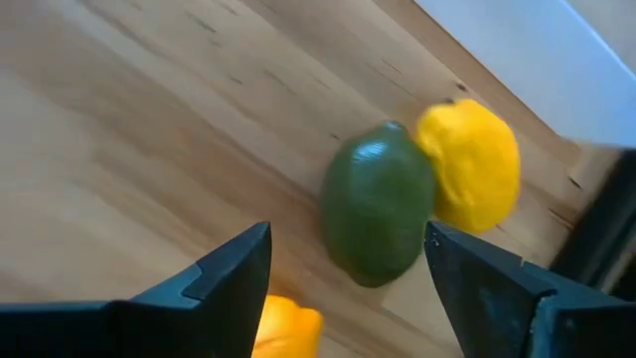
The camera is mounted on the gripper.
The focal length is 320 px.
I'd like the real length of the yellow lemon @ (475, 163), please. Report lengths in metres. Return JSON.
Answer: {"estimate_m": 0.06}
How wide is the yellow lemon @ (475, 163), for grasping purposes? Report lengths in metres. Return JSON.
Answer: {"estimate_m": 0.04}
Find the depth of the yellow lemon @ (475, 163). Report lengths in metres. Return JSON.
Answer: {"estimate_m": 0.14}
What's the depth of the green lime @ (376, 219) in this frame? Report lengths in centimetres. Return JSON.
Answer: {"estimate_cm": 14}
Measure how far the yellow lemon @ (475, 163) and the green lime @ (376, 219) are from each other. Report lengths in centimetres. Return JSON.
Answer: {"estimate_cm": 5}
